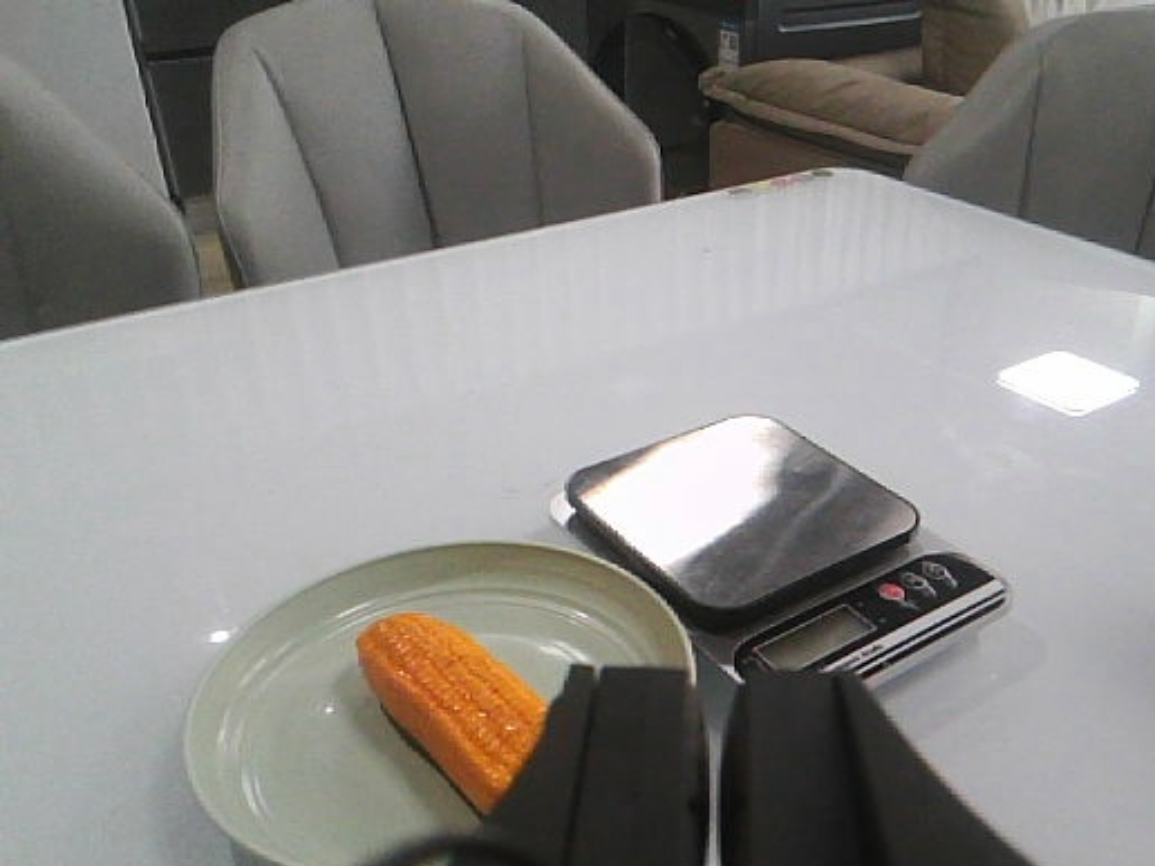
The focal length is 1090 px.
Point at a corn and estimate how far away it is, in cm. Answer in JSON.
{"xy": [464, 706], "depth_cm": 41.0}
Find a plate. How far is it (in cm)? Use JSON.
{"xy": [296, 759], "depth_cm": 43.0}
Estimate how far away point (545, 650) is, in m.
0.492
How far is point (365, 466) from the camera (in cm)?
64.7
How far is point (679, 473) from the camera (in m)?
0.568
